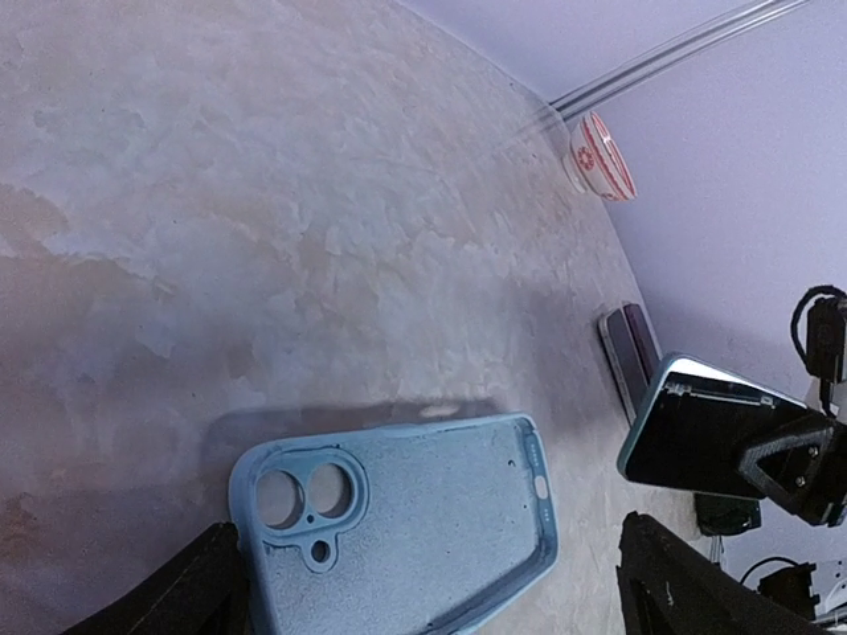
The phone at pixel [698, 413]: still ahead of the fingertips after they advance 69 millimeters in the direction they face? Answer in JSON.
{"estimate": true}

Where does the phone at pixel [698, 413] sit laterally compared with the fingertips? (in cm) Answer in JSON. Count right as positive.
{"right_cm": 13.9}

